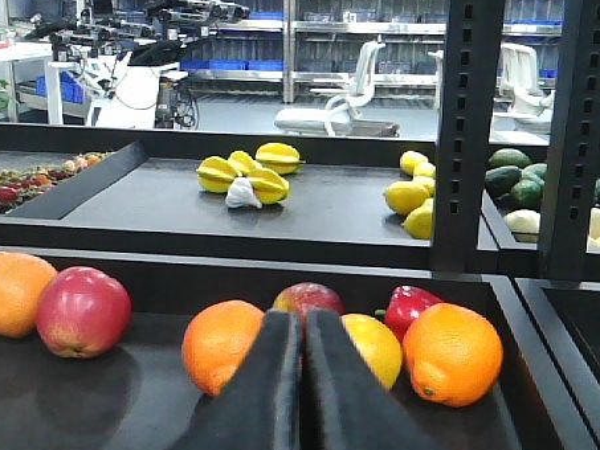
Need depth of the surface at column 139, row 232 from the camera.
894 mm
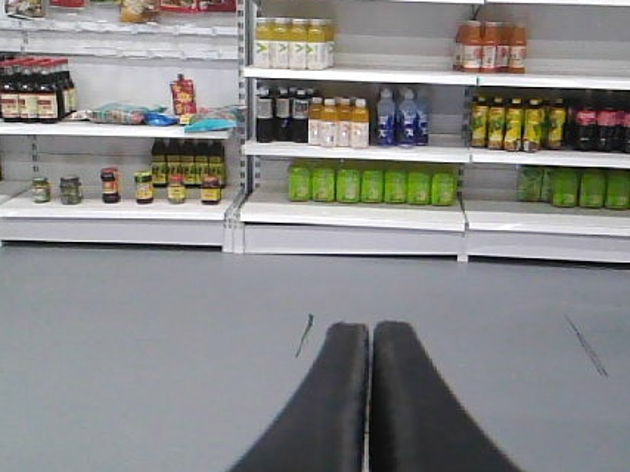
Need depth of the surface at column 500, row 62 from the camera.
2729 mm
